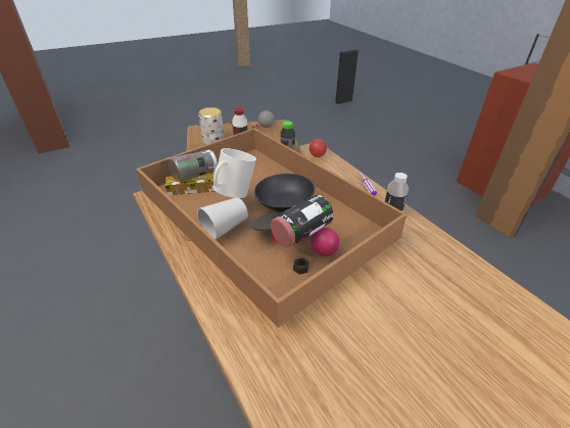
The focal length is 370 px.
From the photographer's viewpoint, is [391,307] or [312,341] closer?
[312,341]

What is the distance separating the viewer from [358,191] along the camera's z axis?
96.0 cm

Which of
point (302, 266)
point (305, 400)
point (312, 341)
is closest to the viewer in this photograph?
point (305, 400)

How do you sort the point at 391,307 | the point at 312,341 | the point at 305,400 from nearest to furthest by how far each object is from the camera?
the point at 305,400
the point at 312,341
the point at 391,307

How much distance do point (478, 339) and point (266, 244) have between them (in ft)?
1.614

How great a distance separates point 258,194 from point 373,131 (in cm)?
205.4

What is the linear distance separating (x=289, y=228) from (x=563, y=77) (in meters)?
1.406

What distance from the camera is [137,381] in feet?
4.197

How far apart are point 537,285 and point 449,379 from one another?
1.293 meters

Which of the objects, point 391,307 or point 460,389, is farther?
point 391,307

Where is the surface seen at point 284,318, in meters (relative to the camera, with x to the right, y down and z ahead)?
(-0.001, 0.201, 0.711)

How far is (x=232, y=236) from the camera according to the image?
0.917m

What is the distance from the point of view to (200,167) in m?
1.041

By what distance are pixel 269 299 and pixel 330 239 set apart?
0.212 m

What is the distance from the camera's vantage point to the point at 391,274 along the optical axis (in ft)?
2.703

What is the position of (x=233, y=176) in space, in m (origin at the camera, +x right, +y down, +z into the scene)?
(-0.125, -0.091, 0.904)

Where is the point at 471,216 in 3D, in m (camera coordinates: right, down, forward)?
(1.025, 0.011, 2.000)

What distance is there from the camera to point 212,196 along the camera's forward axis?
1.048 metres

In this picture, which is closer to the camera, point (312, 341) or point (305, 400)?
point (305, 400)

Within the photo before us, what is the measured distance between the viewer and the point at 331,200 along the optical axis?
1.035 metres

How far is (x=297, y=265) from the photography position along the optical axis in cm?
83.5

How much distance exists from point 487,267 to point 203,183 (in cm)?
75.5

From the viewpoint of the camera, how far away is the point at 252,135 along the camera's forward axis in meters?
1.229
